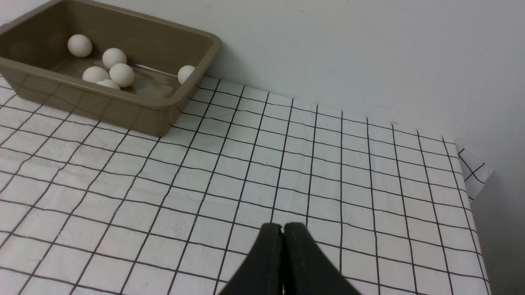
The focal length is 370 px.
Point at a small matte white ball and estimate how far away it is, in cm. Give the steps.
Pixel: (79, 43)
Endpoints: (79, 34), (79, 57)
Span in pixels = 57 - 34 = 23 px
Physical span ≈ 3.9 cm
Distance from the camera = focal length * physical span / span in pixels = 370 * 3.9 / 23 = 62.7 cm
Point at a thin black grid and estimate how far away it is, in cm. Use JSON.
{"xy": [465, 209], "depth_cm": 57.2}
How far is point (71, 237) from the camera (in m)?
0.433
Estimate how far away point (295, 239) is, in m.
0.100
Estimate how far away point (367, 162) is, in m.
0.613
